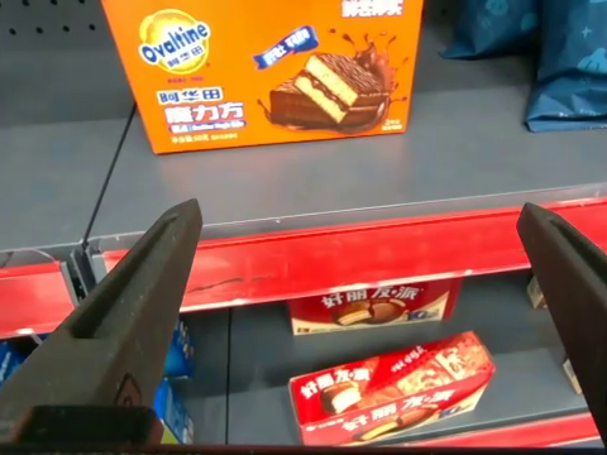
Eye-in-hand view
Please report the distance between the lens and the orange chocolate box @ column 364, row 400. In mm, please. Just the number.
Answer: 474
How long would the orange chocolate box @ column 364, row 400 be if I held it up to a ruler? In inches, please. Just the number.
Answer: 9.6
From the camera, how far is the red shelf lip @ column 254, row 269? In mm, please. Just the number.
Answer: 236
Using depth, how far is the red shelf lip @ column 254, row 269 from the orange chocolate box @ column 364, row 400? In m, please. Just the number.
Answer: 0.305
